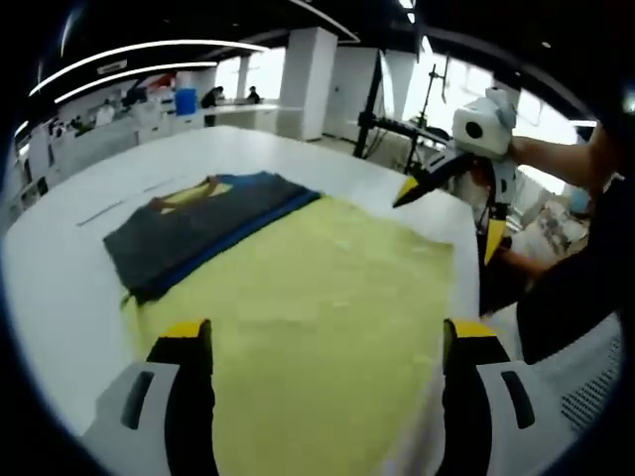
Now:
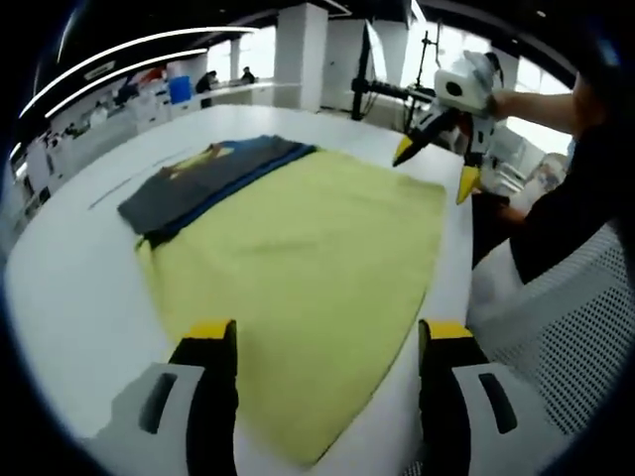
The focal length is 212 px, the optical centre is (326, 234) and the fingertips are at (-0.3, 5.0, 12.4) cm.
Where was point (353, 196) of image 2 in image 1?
[361, 261]
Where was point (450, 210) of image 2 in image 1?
[463, 275]
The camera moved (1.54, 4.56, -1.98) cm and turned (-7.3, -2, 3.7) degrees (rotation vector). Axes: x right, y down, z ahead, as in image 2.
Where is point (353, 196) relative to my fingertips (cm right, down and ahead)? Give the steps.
Same point in image 1: (361, 261)
Lens distortion: small
With the camera's turn undone = (361, 261) rotated by (7.3, 2, -3.7) degrees = (369, 231)
Disparity in y = 231 - 196 = 35 px
Pixels from centre = 231 - 234 = -3 px
Depth = (focal length * move down - pixels from centre * move ahead) / disparity = (212 * 4.56 - (-3) * (-1.98)) / 35 = (966.72 - 5.94) / 35 = 960.78 / 35 = 27.5 cm
Right of the camera = (x - centre x) * depth / focal length = (353 - 326) * 27.5 / 212 = 3.5 cm
Down from the camera = (y - centre y) * depth / focal length = (196 - 234) * 27.5 / 212 = -4.9 cm
From the fingertips = (right, down, depth) - fingertips = (3.5, -4.9, 27.5) - (-0.3, 5.0, 12.4) = (3.8, -9.9, 15.1) cm
Would the fingertips close on that exact spot? no
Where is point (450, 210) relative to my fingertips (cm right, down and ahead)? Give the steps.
Same point in image 1: (463, 275)
Lens distortion: too large to triangulate
Depth by eye ≈ 26.6 cm
Right of the camera ≈ 18.0 cm
Down from the camera ≈ -3.4 cm
From the fingertips = (right, down, depth) - fingertips = (18.0, -3.4, 26.6) - (-0.3, 5.0, 12.4) = (18.3, -8.4, 14.2) cm
Would the fingertips close on that exact spot? no
